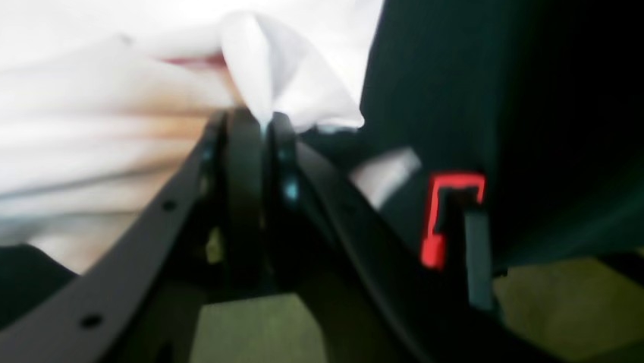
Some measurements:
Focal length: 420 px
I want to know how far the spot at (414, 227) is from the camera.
Roughly 9.5 inches

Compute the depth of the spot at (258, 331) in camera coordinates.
Roughly 43.3 inches

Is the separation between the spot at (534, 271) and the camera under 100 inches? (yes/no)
Yes

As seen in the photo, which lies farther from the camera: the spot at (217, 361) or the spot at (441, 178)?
The spot at (217, 361)

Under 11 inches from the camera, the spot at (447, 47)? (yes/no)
Yes

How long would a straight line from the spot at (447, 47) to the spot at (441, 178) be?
Roughly 2.6 inches

